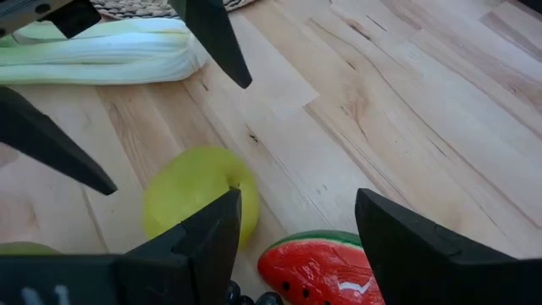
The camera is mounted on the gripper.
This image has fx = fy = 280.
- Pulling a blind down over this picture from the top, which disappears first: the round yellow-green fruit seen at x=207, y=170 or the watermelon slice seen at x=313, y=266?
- The round yellow-green fruit.
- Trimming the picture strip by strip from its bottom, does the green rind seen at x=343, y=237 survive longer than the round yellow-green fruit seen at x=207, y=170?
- No.
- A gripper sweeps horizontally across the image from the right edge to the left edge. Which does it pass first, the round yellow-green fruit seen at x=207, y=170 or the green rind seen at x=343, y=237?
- The green rind.
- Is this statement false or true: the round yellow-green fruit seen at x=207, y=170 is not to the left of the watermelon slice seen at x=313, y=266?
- False.
